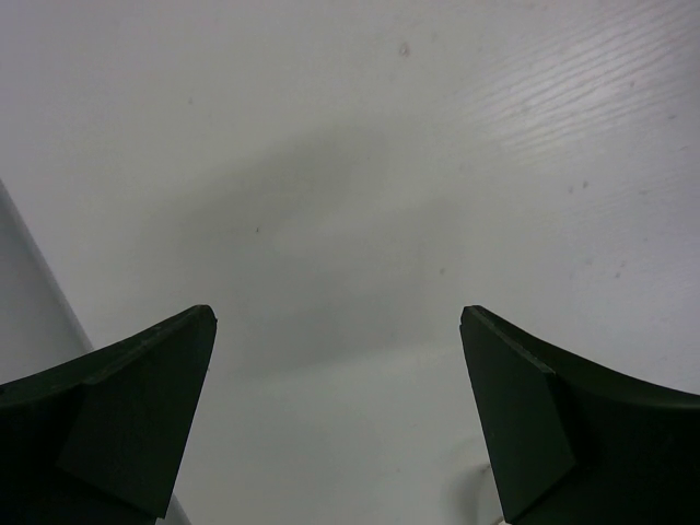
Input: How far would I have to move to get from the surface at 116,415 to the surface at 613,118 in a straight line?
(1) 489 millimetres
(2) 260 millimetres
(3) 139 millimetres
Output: (2)
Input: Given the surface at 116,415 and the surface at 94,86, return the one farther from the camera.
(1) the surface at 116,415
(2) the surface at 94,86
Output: (2)
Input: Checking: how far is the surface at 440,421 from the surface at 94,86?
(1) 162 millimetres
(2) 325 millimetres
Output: (2)
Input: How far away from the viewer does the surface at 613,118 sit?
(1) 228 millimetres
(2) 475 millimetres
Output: (1)
